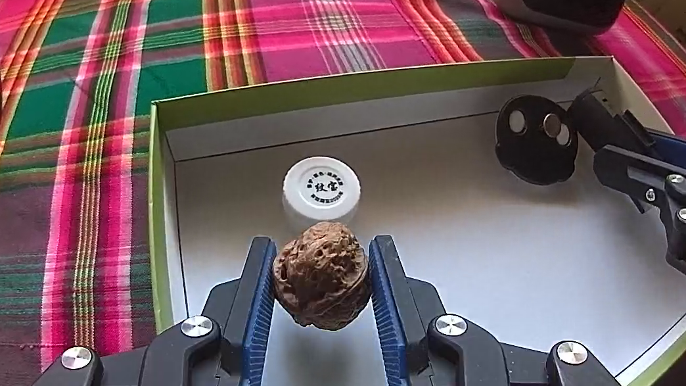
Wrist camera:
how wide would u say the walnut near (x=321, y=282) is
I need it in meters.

0.026m

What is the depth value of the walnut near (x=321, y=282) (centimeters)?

9.8cm

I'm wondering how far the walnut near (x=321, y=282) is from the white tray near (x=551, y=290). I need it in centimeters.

10.2cm

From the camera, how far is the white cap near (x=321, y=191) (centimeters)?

13.7cm

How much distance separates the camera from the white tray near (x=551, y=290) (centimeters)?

13.6cm

